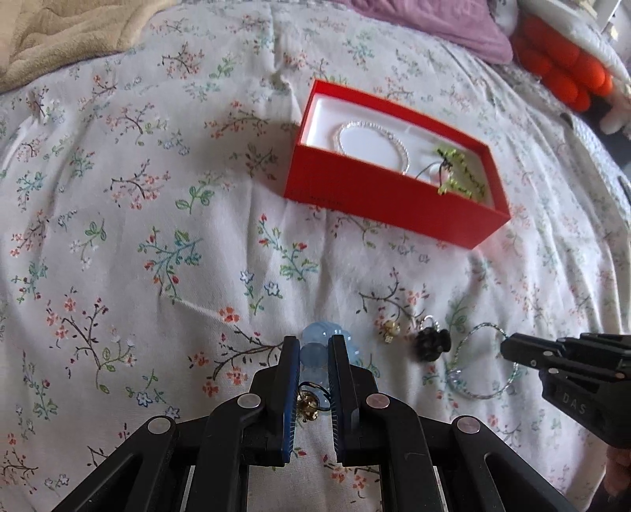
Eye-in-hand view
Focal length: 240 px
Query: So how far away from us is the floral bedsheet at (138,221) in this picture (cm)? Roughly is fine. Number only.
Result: 18
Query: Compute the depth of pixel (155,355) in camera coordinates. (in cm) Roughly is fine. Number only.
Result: 14
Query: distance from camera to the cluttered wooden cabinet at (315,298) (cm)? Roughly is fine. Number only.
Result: Not in frame
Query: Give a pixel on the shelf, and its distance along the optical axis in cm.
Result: No shelf in view
